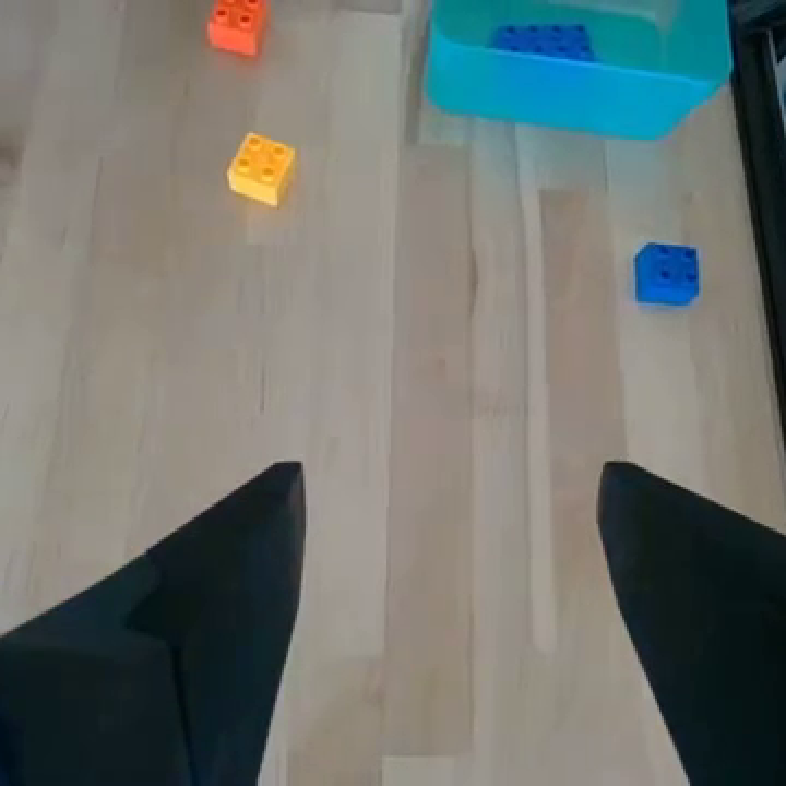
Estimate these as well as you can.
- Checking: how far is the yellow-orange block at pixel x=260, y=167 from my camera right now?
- 43.4 centimeters
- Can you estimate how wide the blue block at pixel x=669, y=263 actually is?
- 3.8 centimeters
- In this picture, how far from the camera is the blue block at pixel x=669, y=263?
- 43.9 centimeters
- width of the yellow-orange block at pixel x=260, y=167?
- 3.6 centimeters
